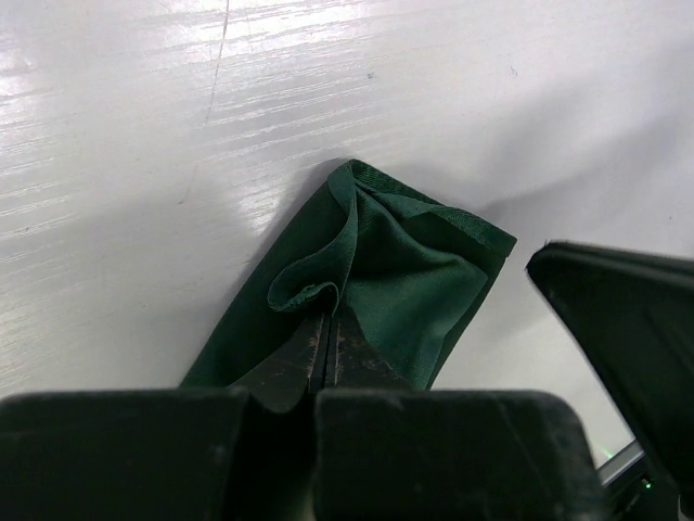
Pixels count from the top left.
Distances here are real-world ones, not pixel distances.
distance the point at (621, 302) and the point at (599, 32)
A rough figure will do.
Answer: 0.12 m
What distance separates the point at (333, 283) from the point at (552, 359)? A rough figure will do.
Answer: 0.18 m
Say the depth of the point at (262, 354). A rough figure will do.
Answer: 0.15 m
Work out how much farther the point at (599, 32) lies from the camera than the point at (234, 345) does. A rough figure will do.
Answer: 0.03 m
